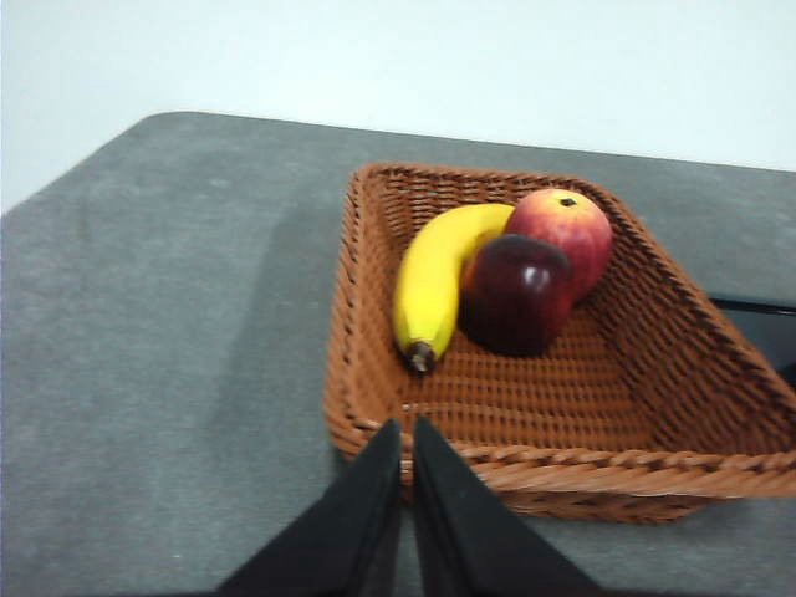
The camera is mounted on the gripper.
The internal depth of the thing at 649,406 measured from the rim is 54 mm.
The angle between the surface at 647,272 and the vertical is 24°.
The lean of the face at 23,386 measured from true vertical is 90°.
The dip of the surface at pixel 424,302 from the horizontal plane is 13°.
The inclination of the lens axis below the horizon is 33°.
